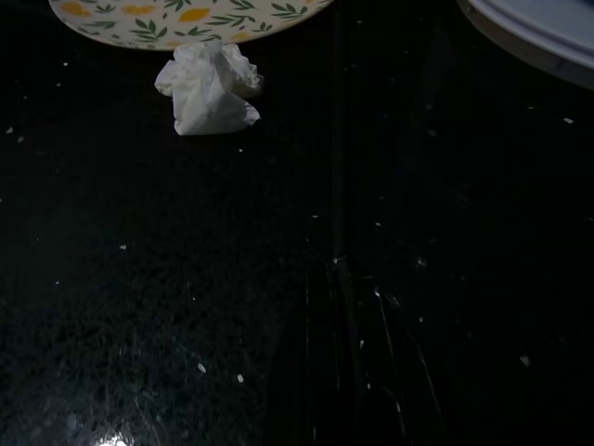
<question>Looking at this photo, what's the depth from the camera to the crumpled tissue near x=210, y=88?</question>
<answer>~16.3 centimeters</answer>
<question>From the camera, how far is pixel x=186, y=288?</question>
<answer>~13.0 centimeters</answer>
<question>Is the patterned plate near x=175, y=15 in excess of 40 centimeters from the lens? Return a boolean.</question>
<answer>false</answer>
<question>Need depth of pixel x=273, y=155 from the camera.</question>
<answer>~16.3 centimeters</answer>
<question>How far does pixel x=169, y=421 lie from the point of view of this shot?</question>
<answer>~10.7 centimeters</answer>
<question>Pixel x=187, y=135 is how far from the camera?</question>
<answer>~17.0 centimeters</answer>
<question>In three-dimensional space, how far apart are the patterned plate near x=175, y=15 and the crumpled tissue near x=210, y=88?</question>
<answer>~10.9 centimeters</answer>
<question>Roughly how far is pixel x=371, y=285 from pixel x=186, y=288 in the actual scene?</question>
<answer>~6.7 centimeters</answer>
